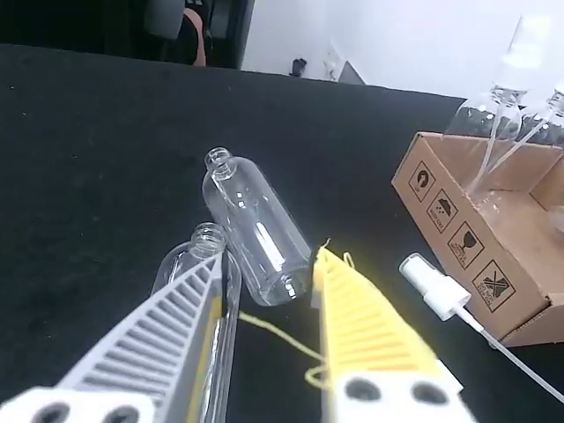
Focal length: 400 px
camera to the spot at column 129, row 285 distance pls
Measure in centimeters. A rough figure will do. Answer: 22 centimeters
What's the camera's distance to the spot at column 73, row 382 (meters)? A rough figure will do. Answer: 0.08 meters
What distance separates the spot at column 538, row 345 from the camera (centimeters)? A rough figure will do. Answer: 25 centimeters
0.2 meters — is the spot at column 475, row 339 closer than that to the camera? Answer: no
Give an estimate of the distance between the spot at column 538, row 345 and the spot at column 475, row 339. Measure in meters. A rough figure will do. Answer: 0.04 meters
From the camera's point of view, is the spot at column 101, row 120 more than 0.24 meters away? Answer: yes
